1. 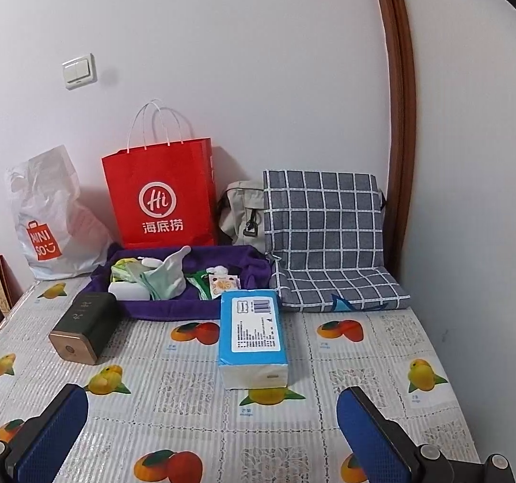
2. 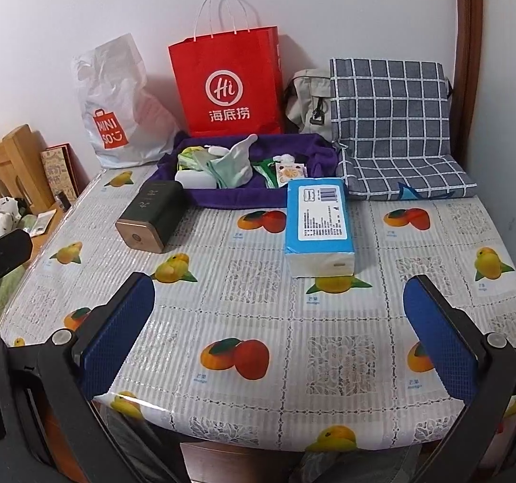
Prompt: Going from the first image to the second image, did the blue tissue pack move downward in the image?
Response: No.

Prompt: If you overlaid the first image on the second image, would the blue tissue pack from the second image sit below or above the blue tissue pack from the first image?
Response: Above.

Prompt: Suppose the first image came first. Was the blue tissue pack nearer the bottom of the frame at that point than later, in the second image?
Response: Yes.

